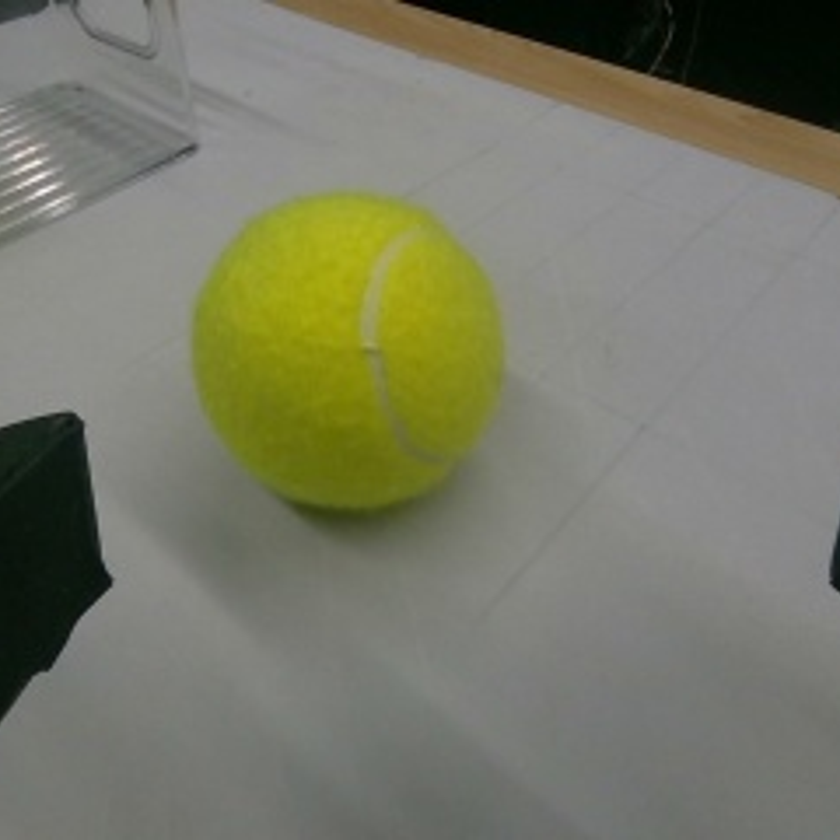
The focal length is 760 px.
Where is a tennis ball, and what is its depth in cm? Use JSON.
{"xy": [348, 348], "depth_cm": 13.0}
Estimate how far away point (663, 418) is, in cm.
19.4
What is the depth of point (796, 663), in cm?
14.8
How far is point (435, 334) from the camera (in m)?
0.13
